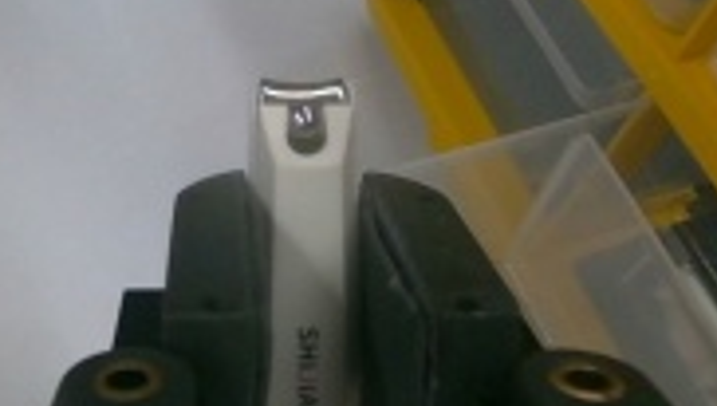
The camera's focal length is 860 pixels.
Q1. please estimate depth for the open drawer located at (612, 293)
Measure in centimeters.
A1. 25.2

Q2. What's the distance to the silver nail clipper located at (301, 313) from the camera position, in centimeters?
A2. 8.8

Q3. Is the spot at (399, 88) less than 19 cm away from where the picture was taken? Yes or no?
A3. No.

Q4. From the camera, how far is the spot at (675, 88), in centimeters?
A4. 23.3

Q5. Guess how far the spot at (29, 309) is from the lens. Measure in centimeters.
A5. 28.7

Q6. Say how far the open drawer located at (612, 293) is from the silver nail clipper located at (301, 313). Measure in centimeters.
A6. 18.0

